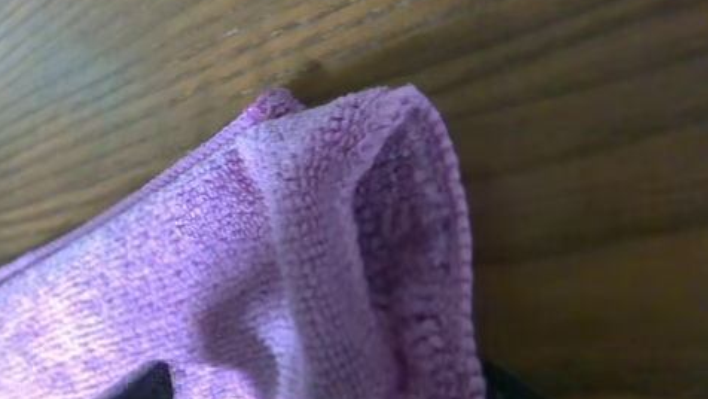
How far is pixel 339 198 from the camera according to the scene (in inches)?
3.27

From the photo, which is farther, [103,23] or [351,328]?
[103,23]

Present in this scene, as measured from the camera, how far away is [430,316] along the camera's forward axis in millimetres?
87

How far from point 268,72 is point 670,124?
85mm

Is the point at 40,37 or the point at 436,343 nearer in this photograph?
the point at 436,343

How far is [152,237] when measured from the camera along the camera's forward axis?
0.380 ft

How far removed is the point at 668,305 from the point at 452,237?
0.122 feet

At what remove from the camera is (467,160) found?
0.326 feet

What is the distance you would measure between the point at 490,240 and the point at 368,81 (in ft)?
0.142

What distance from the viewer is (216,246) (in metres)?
0.107

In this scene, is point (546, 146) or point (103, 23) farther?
point (103, 23)

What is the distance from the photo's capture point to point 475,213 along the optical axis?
0.099m

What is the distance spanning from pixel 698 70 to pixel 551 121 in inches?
0.88

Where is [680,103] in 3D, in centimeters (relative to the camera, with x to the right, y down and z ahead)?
(5.3, -1.6, 8.4)

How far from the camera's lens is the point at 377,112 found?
0.082 meters

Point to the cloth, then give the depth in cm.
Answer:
(290,253), 8.4 cm

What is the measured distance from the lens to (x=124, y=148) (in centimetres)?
14.9

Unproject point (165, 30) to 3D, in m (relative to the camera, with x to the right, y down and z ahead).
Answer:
(-0.055, -0.050, 0.139)
